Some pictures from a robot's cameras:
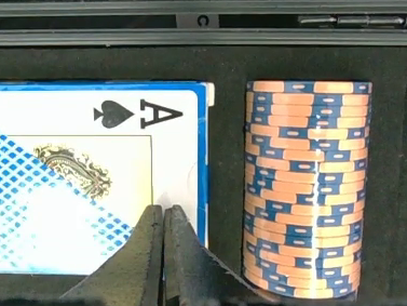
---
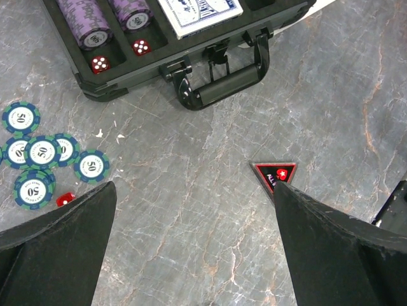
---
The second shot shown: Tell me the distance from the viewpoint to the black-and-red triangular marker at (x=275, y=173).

Roughly 36.6 centimeters

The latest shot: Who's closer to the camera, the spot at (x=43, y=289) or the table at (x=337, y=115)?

The spot at (x=43, y=289)

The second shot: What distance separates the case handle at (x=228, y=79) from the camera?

Roughly 35.5 centimeters

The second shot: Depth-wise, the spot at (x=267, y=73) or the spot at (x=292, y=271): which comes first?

The spot at (x=292, y=271)

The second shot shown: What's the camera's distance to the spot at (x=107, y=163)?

Roughly 32.8 centimeters

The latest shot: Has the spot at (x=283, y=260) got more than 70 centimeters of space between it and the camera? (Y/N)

N

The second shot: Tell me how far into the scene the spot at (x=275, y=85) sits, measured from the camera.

Roughly 39.6 centimeters

